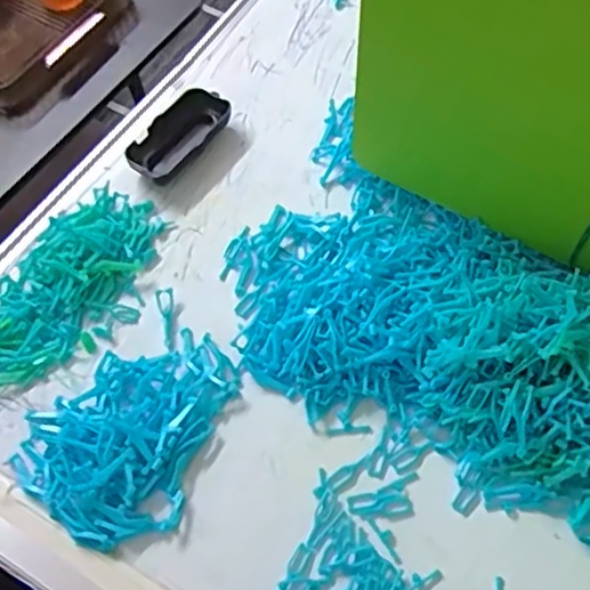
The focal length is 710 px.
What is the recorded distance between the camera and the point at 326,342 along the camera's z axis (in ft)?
1.812

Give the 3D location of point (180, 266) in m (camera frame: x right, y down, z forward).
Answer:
(-0.099, -0.025, 0.624)

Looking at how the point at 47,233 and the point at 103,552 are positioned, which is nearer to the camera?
the point at 103,552

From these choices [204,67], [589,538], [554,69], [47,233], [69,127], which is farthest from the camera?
[69,127]

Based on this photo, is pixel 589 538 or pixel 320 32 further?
pixel 320 32

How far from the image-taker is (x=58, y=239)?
0.619 meters

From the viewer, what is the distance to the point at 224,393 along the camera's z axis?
56.1cm

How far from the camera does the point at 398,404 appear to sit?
1.803 feet

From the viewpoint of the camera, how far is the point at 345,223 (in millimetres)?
630

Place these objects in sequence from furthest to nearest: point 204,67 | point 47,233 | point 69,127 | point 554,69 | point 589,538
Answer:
point 69,127, point 204,67, point 47,233, point 554,69, point 589,538

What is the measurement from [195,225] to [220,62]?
0.203 meters

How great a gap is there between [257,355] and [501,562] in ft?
0.777

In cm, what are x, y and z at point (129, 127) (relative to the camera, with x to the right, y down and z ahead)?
(-15.7, -16.1, 68.6)

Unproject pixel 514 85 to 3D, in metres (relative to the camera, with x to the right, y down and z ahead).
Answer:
(0.179, -0.171, 0.567)

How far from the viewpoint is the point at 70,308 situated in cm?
60.2

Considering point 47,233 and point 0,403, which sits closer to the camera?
point 0,403

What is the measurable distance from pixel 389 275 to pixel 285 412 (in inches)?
5.48

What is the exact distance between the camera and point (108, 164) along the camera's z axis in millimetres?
665

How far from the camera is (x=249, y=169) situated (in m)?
0.673

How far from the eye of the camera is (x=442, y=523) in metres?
0.510

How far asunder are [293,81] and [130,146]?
184 mm

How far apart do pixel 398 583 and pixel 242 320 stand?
0.774ft

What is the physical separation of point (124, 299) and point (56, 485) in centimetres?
16.2
